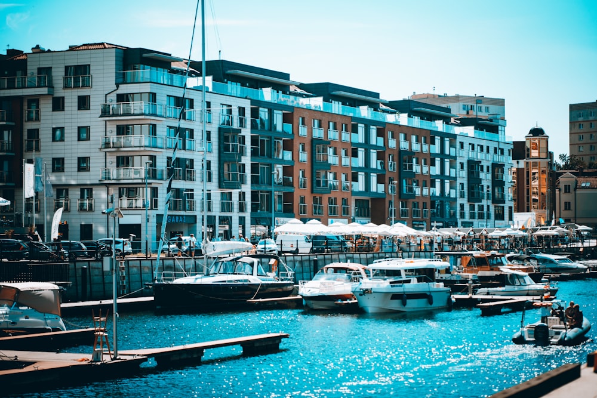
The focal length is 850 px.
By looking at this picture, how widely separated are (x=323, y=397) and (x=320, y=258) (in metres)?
38.2

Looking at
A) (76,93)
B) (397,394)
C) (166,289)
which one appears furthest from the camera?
(76,93)

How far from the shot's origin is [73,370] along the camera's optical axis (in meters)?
26.9

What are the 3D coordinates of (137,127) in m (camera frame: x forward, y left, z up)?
(76.62, 14.54, 6.42)

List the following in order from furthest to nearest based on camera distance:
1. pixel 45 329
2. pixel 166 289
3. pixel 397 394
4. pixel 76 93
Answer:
1. pixel 76 93
2. pixel 166 289
3. pixel 45 329
4. pixel 397 394

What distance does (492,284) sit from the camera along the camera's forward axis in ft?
185

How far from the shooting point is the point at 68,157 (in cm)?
7769

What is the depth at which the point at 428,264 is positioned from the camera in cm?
4953

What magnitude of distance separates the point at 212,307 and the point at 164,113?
33653 millimetres

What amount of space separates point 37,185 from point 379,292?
33.0 meters

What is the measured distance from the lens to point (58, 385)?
26672 millimetres

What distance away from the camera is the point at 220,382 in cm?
2852

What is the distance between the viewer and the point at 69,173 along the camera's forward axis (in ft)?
254

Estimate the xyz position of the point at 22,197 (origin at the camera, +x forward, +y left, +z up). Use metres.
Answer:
(77.94, 25.37, 0.11)

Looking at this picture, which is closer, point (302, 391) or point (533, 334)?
point (302, 391)

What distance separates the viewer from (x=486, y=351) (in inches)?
1355

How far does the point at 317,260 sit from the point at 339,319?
19.8 metres

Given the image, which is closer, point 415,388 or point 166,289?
point 415,388

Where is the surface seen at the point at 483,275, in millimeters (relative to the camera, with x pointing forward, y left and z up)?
(58031, -12642, -5228)

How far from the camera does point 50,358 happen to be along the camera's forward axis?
93.7ft

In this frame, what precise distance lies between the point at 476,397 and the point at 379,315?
19.3m

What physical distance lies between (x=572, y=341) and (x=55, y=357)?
67.1 feet

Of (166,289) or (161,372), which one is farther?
(166,289)
